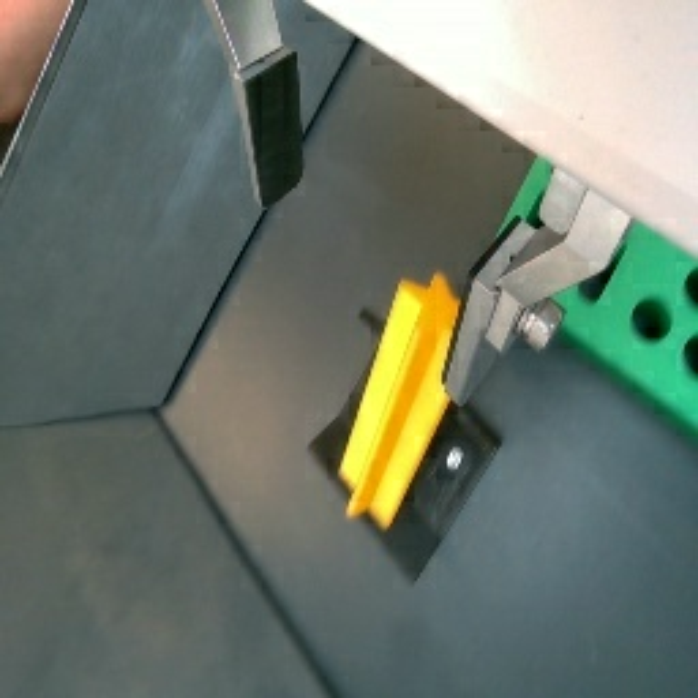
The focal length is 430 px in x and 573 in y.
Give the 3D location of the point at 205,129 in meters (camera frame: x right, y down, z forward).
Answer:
(-0.132, -0.161, 0.412)

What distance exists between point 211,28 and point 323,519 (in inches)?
14.10

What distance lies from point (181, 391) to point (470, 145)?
354mm

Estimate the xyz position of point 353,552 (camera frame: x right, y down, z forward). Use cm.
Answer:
(1.1, 13.7, 38.3)

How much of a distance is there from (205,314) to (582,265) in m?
0.42

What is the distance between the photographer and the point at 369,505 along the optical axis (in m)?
0.34

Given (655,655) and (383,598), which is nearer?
(655,655)

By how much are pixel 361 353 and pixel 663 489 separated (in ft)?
0.79

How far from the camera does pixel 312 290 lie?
421mm

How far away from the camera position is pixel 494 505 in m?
0.34

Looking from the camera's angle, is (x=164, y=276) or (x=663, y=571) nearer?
(x=663, y=571)

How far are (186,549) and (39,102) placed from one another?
0.34 m

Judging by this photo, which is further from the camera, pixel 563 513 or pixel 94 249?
pixel 94 249

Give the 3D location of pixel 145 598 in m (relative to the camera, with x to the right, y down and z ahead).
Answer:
(-0.180, 0.173, 0.389)

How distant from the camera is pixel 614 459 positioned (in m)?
0.31

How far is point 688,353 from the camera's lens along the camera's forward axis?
29.2cm

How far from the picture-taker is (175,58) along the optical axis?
1.288ft

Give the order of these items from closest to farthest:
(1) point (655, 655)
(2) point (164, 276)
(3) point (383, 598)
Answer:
1. (1) point (655, 655)
2. (3) point (383, 598)
3. (2) point (164, 276)

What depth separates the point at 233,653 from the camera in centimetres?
37.7

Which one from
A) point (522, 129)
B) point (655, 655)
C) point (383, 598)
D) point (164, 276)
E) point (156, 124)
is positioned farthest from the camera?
point (164, 276)

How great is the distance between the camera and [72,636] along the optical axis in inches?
14.42

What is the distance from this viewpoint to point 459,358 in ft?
0.41

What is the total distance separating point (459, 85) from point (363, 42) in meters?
0.39
